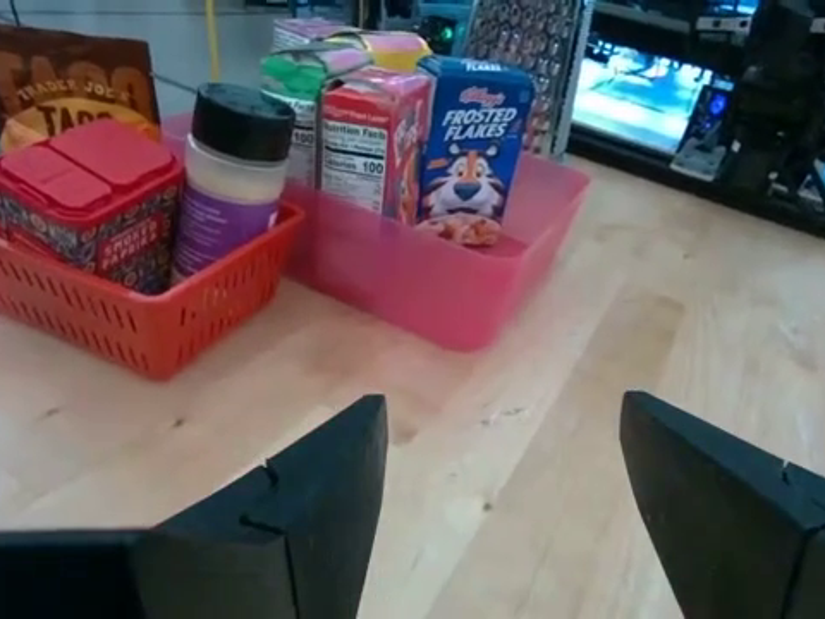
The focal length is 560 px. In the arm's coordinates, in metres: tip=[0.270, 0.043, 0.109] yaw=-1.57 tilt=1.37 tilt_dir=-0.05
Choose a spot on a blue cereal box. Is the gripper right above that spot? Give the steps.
Blue cereal box: at (471, 128)
Where the gripper would land: below the image
Error right in the image ≈ 0.006 m
Error up in the image ≈ 0.296 m
Image right, in the arm's axes = (cos(yaw), sin(yaw)) = (cos(-1.57), sin(-1.57)) = (0.001, -1.000)
Image up, in the arm's axes = (-sin(yaw), cos(yaw)) = (1.000, 0.001)
Move = error right × image right + error up × image up = 0.006 × (0.001, -1.000) + 0.296 × (1.000, 0.001) = (0.296, -0.006) m
New position = tip + move = (0.270, 0.043) + (0.296, -0.006) = (0.566, 0.037) m
Distance to move = √(0.296² + (-0.006)²) = 0.296 m
Lined up (within 0.02 m)? 0.296 ≥ 0.02, so no
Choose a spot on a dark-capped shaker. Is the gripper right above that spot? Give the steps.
Dark-capped shaker: at (231, 172)
Where the gripper would land: below the image
Error right in the image ≈ -0.109 m
Error up in the image ≈ 0.172 m
Image right, in the arm's axes = (cos(yaw), sin(yaw)) = (cos(-1.57), sin(-1.57)) = (0.001, -1.000)
Image up, in the arm's axes = (-sin(yaw), cos(yaw)) = (1.000, 0.001)
Move = error right × image right + error up × image up = -0.109 × (0.001, -1.000) + 0.172 × (1.000, 0.001) = (0.172, 0.109) m
New position = tip + move = (0.270, 0.043) + (0.172, 0.109) = (0.442, 0.152) m
Distance to move = √(0.172² + 0.109²) = 0.204 m
Lined up (within 0.02 m)? 0.204 ≥ 0.02, so no
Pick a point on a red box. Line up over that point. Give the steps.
Red box: at (85, 196)
Where the gripper would land: below the image
Error right in the image ≈ -0.156 m
Error up in the image ≈ 0.134 m
Image right, in the arm's axes = (cos(yaw), sin(yaw)) = (cos(-1.57), sin(-1.57)) = (0.001, -1.000)
Image up, in the arm's axes = (-sin(yaw), cos(yaw)) = (1.000, 0.001)
Move = error right × image right + error up × image up = -0.156 × (0.001, -1.000) + 0.134 × (1.000, 0.001) = (0.134, 0.156) m
New position = tip + move = (0.270, 0.043) + (0.134, 0.156) = (0.404, 0.199) m
Distance to move = √(0.134² + 0.156²) = 0.206 m
Lined up already (within 0.02 m)? 0.206 ≥ 0.02, so no
